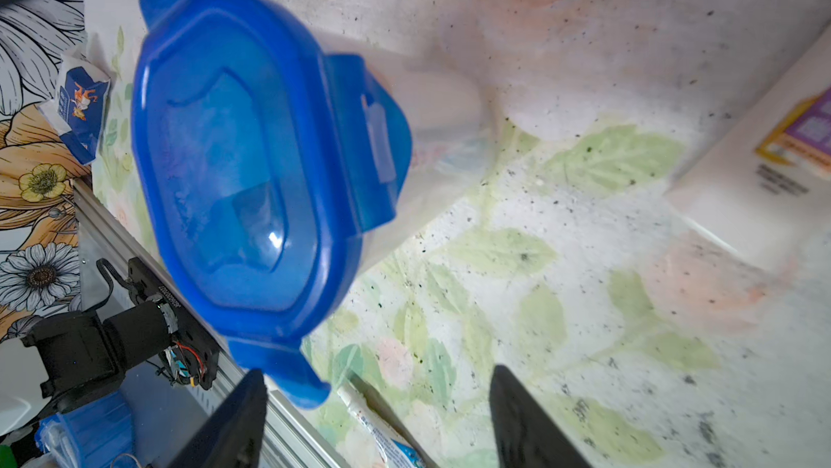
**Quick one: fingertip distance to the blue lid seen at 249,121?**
72 millimeters.

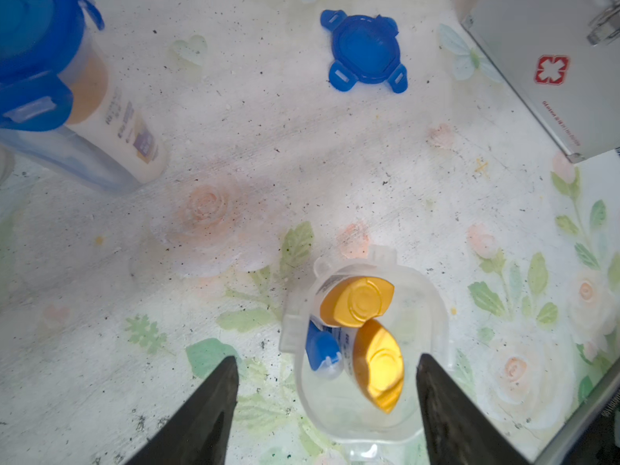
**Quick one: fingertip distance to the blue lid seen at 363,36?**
354 millimeters.

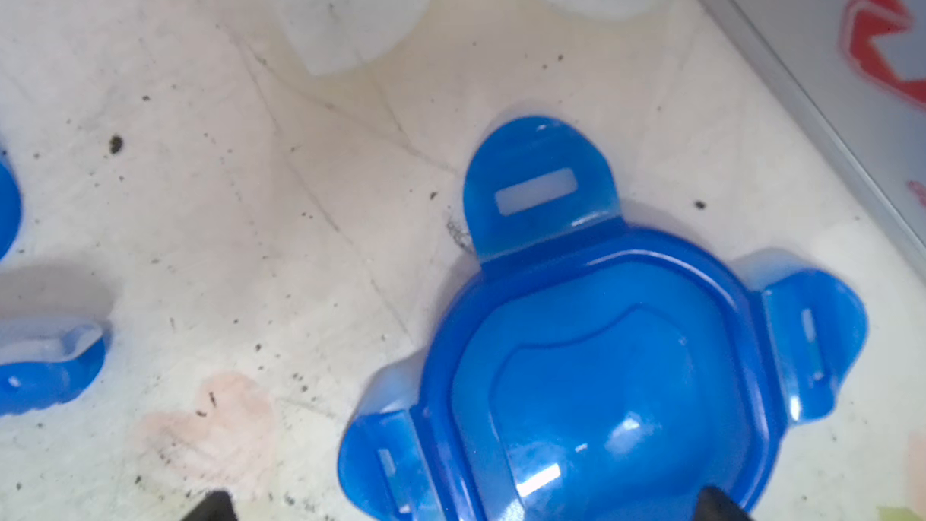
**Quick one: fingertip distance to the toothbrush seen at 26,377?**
100 millimeters.

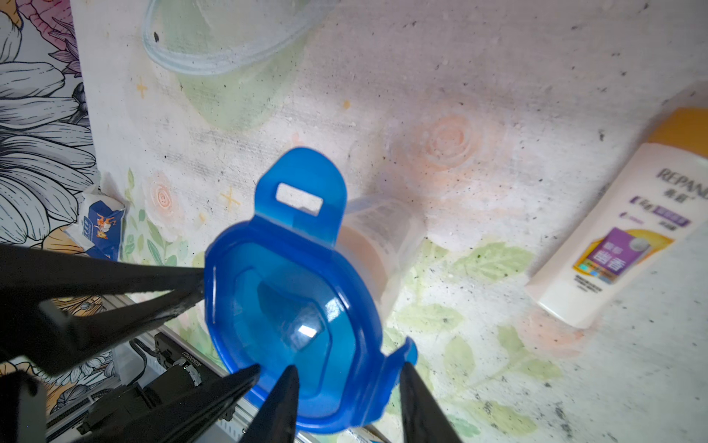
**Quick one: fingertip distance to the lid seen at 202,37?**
327 millimeters.

